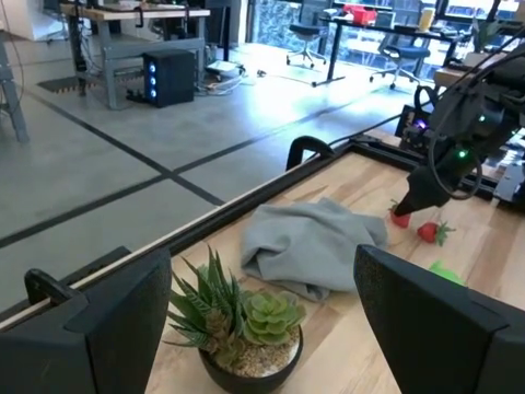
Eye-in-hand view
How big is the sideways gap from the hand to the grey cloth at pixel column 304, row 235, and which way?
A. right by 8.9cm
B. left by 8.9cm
A
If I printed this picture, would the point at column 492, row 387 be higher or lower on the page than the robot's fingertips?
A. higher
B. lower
B
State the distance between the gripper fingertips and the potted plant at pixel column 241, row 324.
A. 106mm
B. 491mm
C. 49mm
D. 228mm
D
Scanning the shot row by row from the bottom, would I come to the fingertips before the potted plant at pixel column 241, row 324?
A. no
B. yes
A
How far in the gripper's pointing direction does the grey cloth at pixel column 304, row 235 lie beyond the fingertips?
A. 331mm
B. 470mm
A
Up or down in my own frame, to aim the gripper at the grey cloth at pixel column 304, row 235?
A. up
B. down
B
